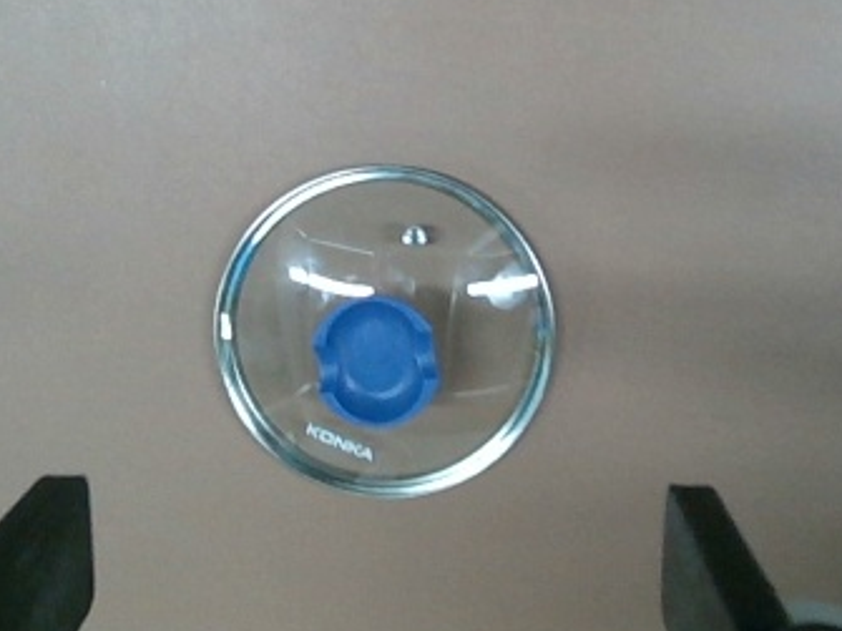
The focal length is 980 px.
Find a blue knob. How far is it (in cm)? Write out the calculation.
Position in the image: (373, 343)
Endpoints: (367, 300), (385, 424)
Size in pixels = √((385 - 367)² + (424 - 300)²) = 125 px
Real size ≈ 5.9 cm
Distance from the camera = focal length · real size / size in pixels = 980 · 5.9 / 125 = 46.3 cm
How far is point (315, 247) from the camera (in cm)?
49.8
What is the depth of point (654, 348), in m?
0.50
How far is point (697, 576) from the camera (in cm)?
12.9
